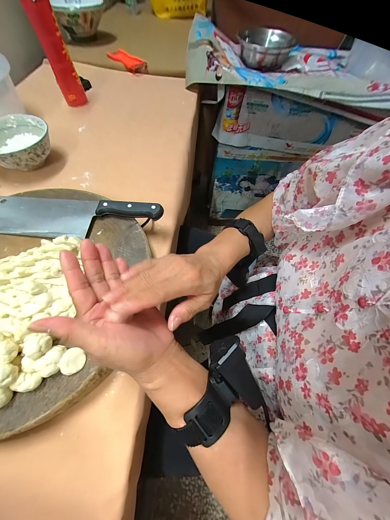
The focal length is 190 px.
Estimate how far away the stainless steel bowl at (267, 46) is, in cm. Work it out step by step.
Edges: (239, 44), (297, 44)
True span ~ 19.5 cm
Apparent span = 297 - 239 = 58 px
Distance = focal length * true span / apparent span = 190 * 19.5 / 58 = 63.9 cm
